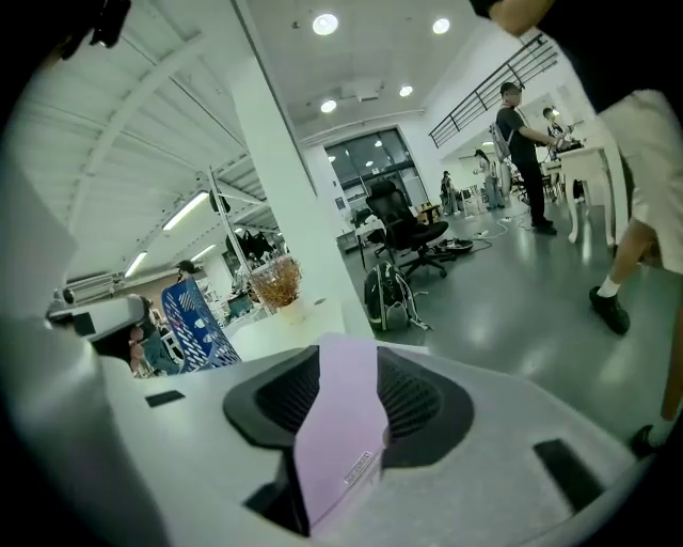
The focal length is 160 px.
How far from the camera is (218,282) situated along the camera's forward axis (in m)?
4.265

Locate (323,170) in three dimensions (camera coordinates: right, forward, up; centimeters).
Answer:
(-74.0, 556.3, 375.4)

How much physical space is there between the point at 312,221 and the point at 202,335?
27.86 inches

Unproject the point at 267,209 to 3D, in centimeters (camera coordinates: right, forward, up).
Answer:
(-63.9, 123.6, 49.4)

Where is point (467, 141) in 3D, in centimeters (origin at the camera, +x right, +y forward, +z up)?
(414.4, 367.2, 422.4)

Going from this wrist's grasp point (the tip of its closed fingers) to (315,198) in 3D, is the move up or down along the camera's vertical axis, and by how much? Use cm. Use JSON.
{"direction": "up", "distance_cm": 43.7}

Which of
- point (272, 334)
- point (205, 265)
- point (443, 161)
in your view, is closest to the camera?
point (272, 334)

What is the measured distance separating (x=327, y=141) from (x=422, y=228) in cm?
608.0

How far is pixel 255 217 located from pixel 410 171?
6.703 metres

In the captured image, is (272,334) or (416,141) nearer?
(272,334)

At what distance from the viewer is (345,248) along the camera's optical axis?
588.8cm

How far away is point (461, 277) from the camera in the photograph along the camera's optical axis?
1217 mm

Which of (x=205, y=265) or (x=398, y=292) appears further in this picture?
(x=205, y=265)

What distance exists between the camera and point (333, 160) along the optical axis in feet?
18.874

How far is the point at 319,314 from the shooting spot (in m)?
0.578

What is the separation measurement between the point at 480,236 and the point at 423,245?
1.120 m

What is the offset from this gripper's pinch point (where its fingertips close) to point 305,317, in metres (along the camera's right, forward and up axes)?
(-0.138, 0.489, -0.137)

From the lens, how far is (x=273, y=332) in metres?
0.579

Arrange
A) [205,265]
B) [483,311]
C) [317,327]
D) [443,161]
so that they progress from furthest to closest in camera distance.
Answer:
1. [443,161]
2. [205,265]
3. [483,311]
4. [317,327]

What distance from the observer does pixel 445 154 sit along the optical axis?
4775 mm

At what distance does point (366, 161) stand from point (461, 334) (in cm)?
689.7

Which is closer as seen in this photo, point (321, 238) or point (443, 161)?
point (321, 238)

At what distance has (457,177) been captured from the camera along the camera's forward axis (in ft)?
16.384

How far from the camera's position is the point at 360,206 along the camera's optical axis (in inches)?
241.35

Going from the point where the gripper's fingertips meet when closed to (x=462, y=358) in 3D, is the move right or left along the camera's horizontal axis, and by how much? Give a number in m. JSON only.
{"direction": "right", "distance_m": 0.552}

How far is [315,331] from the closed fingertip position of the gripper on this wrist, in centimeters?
39.6

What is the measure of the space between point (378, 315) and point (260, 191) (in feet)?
5.993
